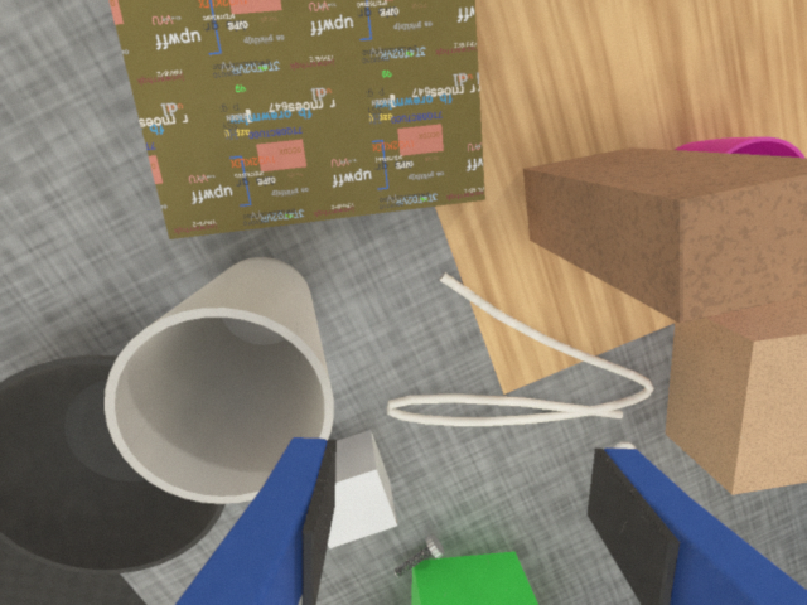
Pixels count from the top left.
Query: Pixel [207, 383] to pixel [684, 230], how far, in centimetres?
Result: 19.6
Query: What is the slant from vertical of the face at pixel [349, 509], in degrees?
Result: 90
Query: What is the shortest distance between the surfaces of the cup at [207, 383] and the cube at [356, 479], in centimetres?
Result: 6.5
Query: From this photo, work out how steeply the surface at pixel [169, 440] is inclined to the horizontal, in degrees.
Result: 85
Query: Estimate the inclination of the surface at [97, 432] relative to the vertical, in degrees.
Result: 90
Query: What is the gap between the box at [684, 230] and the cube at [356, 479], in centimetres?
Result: 14.4
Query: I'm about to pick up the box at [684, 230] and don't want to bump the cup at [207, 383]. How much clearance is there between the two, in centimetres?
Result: 11.2
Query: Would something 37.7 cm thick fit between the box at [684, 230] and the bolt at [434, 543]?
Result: no
